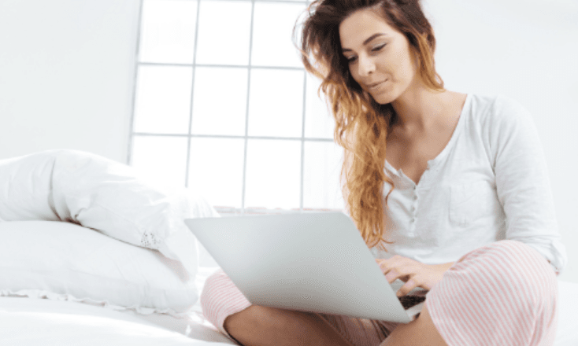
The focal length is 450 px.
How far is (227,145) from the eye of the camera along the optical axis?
2.96 m

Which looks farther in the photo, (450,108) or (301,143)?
(301,143)

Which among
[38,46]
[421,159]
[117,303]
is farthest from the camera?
[38,46]

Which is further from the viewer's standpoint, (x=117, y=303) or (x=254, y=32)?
(x=254, y=32)

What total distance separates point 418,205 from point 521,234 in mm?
244

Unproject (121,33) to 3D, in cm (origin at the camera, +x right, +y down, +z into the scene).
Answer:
(-104, -87, 279)

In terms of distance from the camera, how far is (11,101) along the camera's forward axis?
2.64 m

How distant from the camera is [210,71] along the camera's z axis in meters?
3.01

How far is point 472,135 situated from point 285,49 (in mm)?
2202

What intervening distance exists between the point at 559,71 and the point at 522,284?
289 centimetres

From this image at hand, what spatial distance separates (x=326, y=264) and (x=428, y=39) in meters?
0.80

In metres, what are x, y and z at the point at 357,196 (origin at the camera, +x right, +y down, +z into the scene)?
(0.17, 0.06, 1.15)

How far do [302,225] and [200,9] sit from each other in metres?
2.82

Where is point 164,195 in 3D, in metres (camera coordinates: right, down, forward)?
(-0.28, 0.05, 1.03)

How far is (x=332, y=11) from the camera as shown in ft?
3.87

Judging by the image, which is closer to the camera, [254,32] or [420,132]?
[420,132]

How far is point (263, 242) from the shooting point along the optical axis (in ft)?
1.97

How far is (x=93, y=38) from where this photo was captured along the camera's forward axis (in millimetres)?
2750

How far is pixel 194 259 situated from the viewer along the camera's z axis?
100 cm

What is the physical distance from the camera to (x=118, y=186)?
991mm

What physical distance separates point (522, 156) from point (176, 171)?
238 centimetres

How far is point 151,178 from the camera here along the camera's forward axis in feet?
3.49

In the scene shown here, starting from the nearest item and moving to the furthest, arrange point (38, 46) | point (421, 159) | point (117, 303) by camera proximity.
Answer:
point (117, 303), point (421, 159), point (38, 46)
